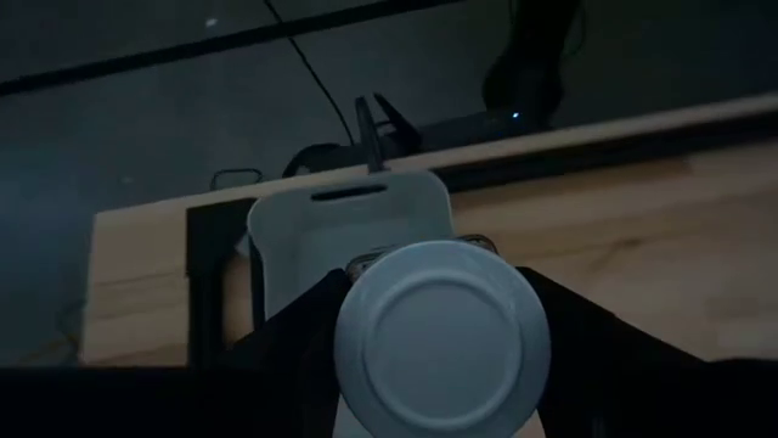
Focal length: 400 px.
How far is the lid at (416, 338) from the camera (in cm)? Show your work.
True size ≈ 4.5 cm
Opposite edges: (336, 338), (548, 338)
Apparent size = 548 - 336 = 212 px
Distance = focal length × true size / apparent size = 400 × 4.5 / 212 = 8.5 cm
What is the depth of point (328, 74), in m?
1.442
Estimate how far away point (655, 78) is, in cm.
126.1
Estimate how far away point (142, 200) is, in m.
1.397
